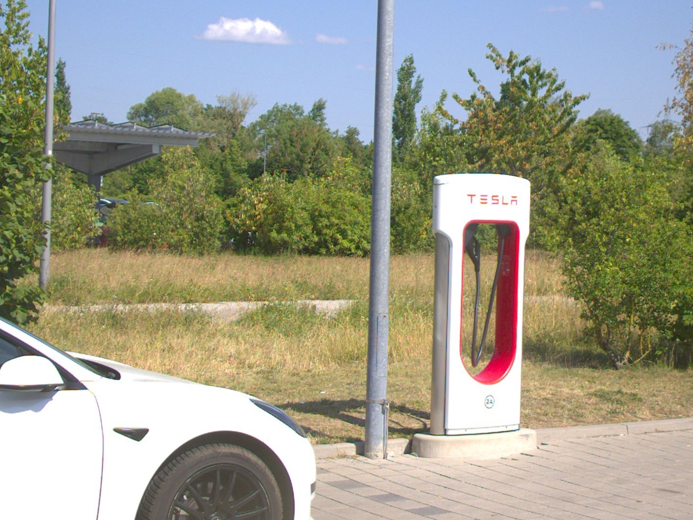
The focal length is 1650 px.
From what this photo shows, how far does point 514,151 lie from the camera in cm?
4259

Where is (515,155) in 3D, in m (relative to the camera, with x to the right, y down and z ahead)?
(4.23, -2.60, 41.27)

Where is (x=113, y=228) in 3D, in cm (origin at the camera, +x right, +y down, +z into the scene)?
(-506, -67, 3575)

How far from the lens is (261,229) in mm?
37093

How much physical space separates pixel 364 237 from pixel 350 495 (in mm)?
27568

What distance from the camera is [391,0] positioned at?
10304 mm

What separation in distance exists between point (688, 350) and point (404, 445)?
6.07 m

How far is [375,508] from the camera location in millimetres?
9078

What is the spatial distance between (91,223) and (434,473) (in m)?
26.3

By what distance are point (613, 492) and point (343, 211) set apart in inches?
1083

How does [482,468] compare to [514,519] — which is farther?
[482,468]

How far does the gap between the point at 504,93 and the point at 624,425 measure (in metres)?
31.1

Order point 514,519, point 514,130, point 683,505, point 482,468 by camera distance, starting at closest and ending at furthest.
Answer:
point 514,519
point 683,505
point 482,468
point 514,130

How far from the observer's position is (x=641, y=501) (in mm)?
9545

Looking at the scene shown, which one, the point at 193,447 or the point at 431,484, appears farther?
the point at 431,484

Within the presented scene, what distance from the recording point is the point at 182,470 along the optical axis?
22.2 ft

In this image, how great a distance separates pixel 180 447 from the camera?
6.67 meters

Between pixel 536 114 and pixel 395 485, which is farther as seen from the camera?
pixel 536 114

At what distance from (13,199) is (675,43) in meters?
26.5

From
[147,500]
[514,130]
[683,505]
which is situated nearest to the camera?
[147,500]

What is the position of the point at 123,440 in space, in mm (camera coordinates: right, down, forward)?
(-889, 716, 6586)

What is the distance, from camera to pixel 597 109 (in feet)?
144

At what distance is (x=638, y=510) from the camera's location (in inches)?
364
